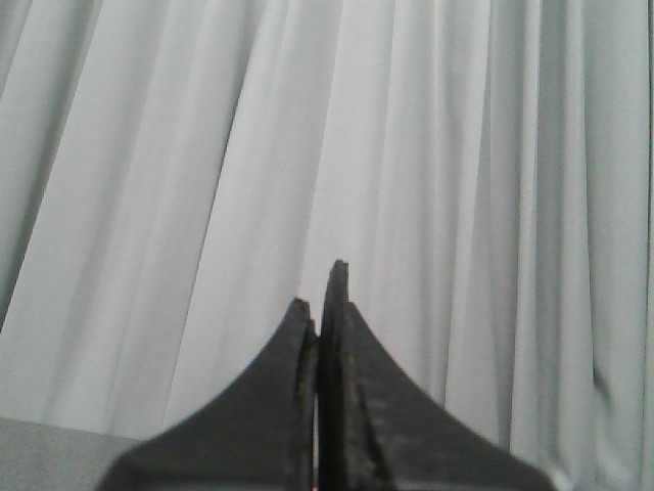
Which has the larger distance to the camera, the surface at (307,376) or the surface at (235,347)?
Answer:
surface at (235,347)
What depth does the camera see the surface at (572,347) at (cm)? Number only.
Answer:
81.9
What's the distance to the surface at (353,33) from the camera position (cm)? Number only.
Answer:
89.3
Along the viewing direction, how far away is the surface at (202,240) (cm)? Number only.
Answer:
83.8
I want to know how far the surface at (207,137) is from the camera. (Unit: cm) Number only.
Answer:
85.2
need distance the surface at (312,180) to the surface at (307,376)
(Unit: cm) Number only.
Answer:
77.5
